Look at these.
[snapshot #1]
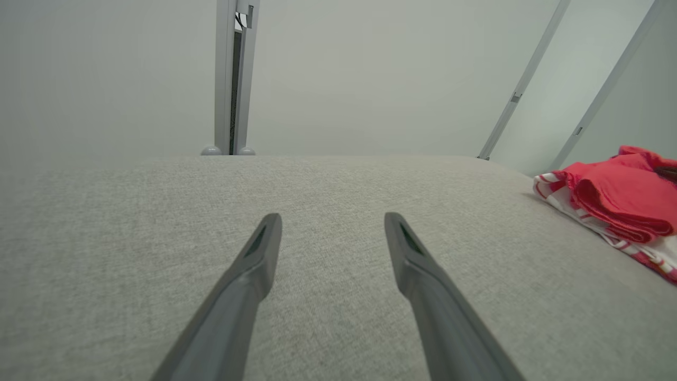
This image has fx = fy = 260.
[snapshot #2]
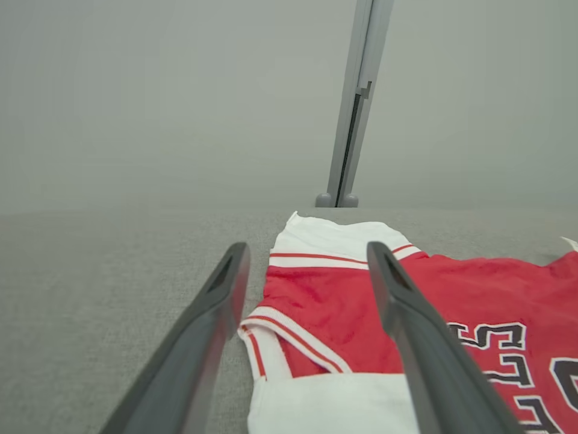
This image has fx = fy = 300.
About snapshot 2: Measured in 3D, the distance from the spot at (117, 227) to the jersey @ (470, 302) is 14.1 in.
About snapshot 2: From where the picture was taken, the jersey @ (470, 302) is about 9.3 in away.
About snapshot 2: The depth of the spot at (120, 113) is 23.7 in.
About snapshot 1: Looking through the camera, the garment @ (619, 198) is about 11.1 in away.
